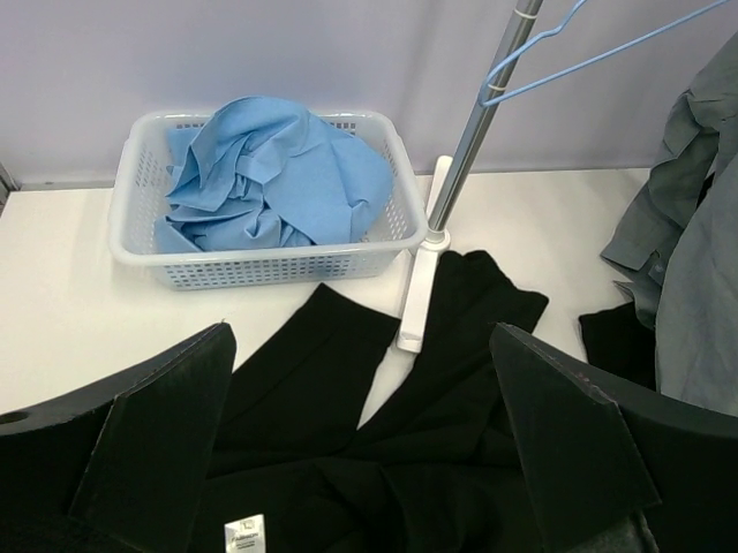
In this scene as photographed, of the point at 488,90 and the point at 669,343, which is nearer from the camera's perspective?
the point at 488,90

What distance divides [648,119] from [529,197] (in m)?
0.26

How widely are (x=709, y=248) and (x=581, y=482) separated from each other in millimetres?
508

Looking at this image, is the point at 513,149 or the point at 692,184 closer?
the point at 692,184

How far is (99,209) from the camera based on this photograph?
0.62 meters

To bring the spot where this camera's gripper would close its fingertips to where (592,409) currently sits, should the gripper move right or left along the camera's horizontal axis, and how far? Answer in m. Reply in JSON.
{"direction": "right", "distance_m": 0.045}

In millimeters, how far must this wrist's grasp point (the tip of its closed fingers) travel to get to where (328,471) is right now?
287

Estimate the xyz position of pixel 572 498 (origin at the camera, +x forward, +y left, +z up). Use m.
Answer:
(0.095, -0.043, -0.047)

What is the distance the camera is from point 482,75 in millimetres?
645

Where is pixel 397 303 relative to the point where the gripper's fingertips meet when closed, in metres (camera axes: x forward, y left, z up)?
(0.433, -0.036, -0.010)

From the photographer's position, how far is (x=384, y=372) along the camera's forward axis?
0.52 meters

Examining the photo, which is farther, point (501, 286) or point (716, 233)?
point (501, 286)

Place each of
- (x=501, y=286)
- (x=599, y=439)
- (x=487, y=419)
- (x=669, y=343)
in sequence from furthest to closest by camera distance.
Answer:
(x=501, y=286) → (x=669, y=343) → (x=487, y=419) → (x=599, y=439)

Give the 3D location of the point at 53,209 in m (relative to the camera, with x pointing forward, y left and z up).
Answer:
(0.613, 0.437, 0.099)

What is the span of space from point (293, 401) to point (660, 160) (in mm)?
600

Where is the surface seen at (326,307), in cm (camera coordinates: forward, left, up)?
(56.0, 5.4, -3.3)

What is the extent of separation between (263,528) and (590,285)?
526 mm

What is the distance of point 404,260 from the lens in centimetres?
62.6

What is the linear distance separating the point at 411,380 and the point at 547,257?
1.006 feet

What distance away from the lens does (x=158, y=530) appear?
3.80 inches

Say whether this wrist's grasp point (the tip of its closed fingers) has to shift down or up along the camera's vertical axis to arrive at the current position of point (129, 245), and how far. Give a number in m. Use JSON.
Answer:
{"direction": "up", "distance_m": 0.056}

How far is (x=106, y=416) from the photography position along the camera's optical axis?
7.8 cm

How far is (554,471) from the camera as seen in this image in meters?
0.10

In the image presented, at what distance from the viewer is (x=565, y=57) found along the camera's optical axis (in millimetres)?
643

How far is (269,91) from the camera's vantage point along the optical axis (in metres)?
0.61

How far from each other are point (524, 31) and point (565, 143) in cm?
42.9

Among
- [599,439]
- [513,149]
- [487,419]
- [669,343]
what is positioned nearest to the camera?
[599,439]
